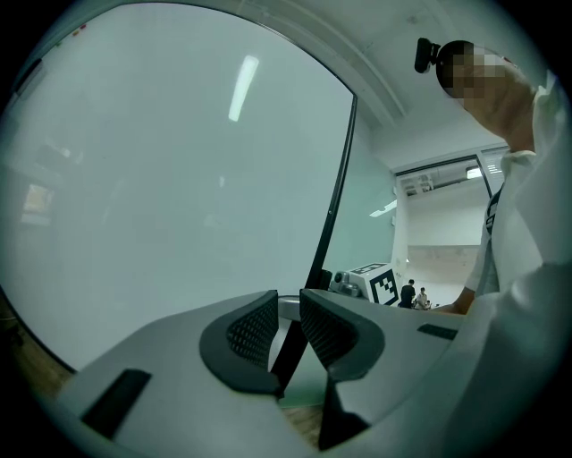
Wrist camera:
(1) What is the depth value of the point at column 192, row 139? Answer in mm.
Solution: 111
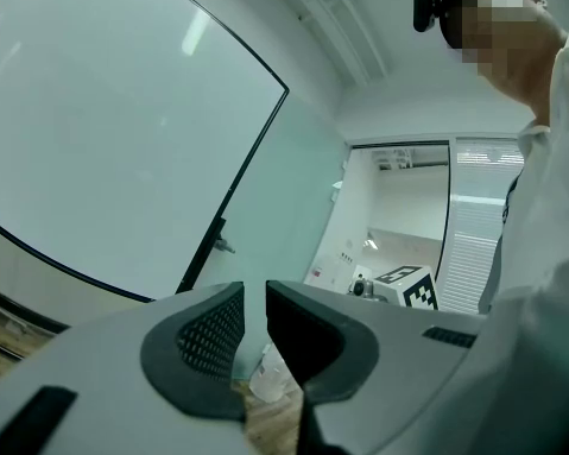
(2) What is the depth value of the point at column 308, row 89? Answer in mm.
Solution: 1366
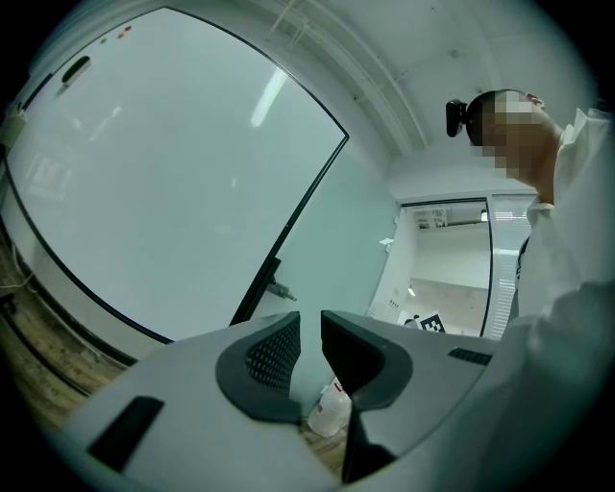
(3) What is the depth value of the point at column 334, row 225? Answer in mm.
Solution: 1043
